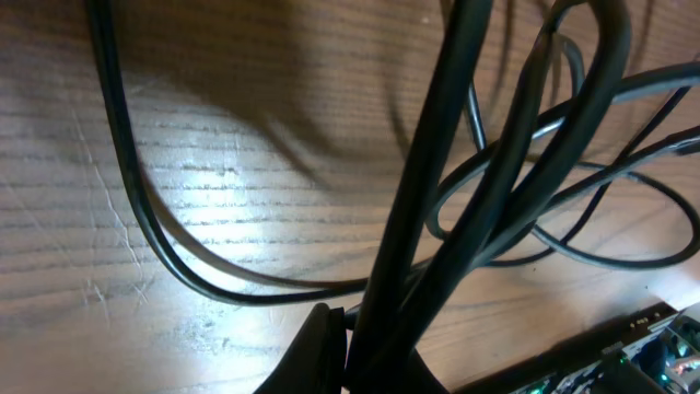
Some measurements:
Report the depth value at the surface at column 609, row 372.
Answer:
0.419 metres
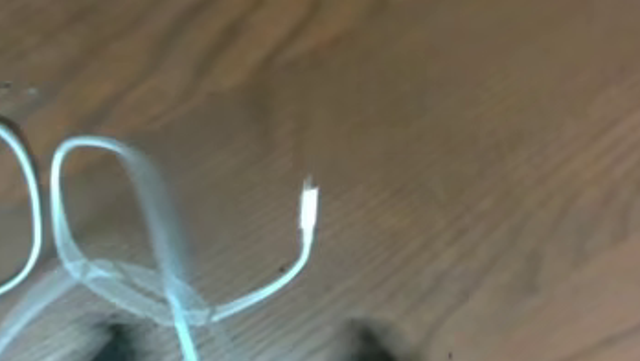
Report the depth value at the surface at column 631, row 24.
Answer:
0.364 metres
